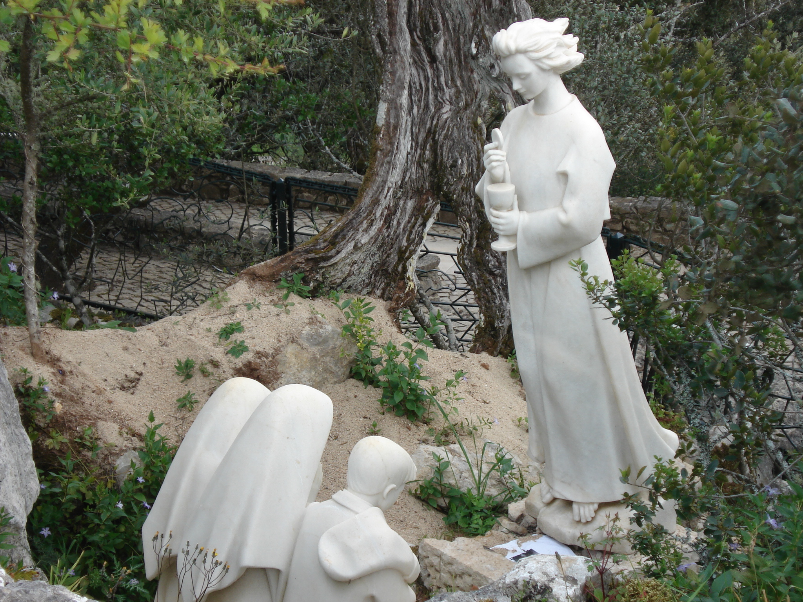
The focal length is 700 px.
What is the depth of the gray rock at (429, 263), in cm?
845.3
